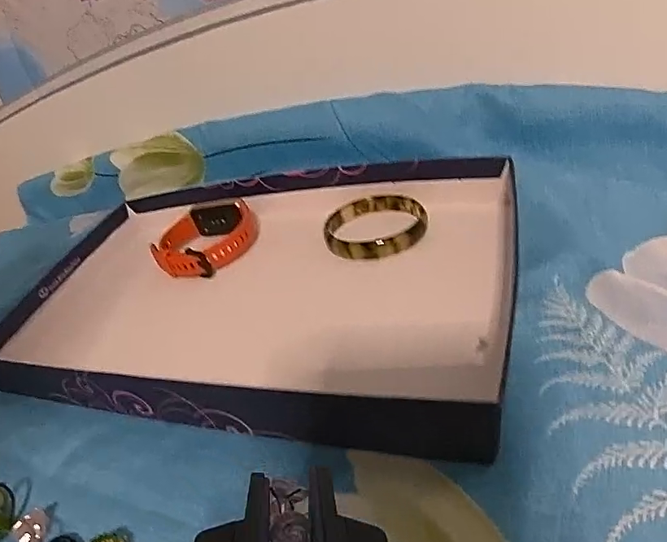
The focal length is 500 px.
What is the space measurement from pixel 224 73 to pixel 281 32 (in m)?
0.07

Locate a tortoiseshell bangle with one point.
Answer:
(376, 227)

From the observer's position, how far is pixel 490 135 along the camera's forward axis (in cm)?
36.3

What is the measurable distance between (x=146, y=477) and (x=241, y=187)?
0.22 metres

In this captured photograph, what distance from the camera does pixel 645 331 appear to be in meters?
0.18

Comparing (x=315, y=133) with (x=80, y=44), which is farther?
(x=80, y=44)

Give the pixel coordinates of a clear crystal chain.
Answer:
(287, 534)

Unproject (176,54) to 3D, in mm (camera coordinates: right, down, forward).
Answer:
(-143, -214, 433)

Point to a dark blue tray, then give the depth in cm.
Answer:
[282,425], 17.6 cm

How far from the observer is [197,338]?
0.25m

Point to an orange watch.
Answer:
[210,237]

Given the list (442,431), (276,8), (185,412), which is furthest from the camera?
(276,8)

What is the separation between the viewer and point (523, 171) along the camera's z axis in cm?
31.8

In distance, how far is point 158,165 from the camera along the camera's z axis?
1.603 feet

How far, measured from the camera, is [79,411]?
22.7 centimetres

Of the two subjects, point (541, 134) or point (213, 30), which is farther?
point (213, 30)

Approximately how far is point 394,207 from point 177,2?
28.6 cm

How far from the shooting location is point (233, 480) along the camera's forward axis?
0.17m

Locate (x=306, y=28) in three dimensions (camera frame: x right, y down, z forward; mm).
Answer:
(-18, -207, 386)

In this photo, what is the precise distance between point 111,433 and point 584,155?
35.9 centimetres

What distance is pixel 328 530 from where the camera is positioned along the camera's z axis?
86 mm
